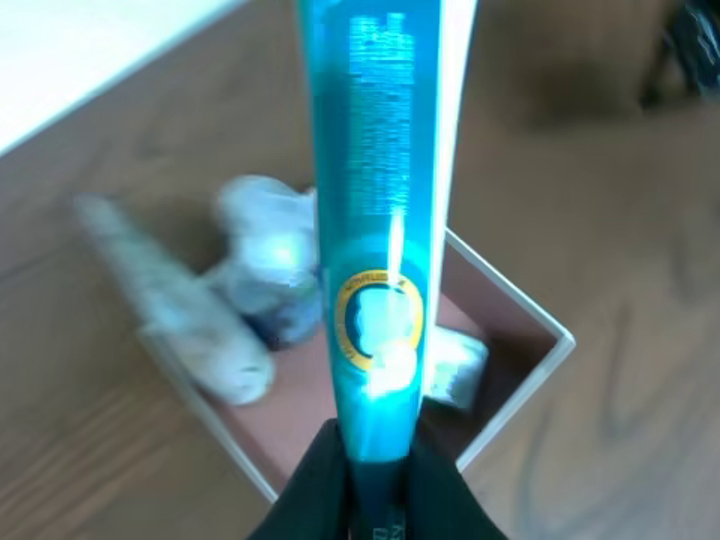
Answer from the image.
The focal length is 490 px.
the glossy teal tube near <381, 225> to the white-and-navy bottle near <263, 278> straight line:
9 inches
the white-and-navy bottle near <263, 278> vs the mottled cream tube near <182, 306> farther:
the white-and-navy bottle
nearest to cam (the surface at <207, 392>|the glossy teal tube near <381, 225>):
the glossy teal tube near <381, 225>
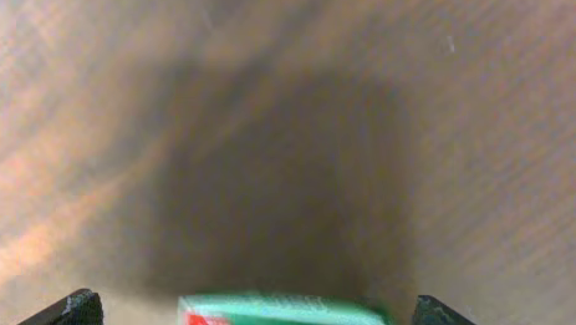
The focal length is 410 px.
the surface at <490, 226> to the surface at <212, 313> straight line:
3 inches
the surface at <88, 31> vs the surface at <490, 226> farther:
the surface at <88, 31>
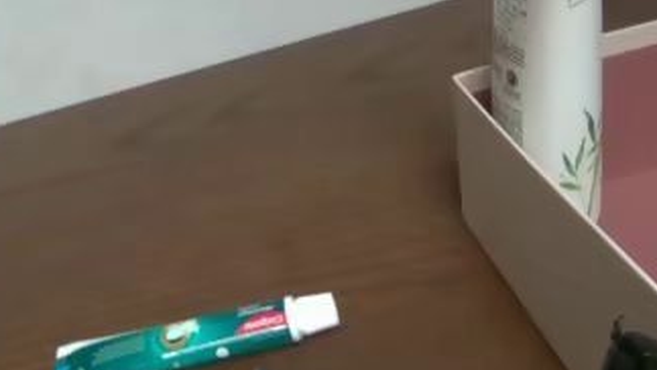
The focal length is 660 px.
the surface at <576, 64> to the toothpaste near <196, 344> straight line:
8 inches
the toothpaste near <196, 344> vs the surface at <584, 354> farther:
the toothpaste near <196, 344>
